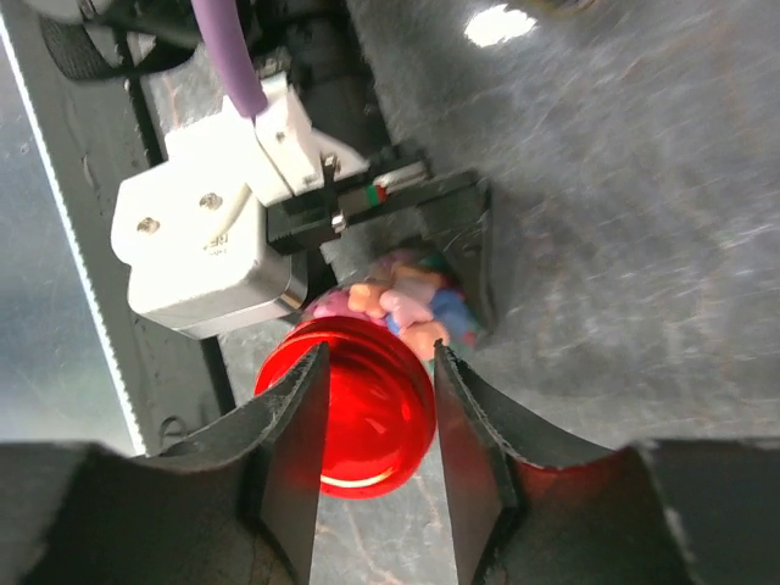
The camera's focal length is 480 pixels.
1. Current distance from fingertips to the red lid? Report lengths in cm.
It's 1.9 cm.
